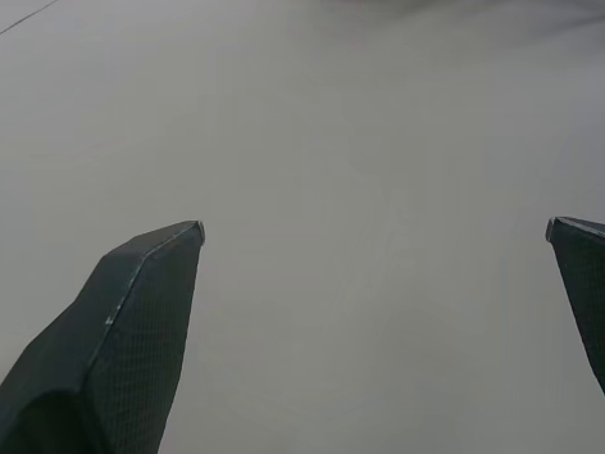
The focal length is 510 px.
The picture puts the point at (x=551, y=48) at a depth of 10.7 inches.
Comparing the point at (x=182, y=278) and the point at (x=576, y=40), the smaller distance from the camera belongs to the point at (x=182, y=278).
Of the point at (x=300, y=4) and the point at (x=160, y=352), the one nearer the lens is the point at (x=160, y=352).
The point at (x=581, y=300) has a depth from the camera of 3.5 inches.
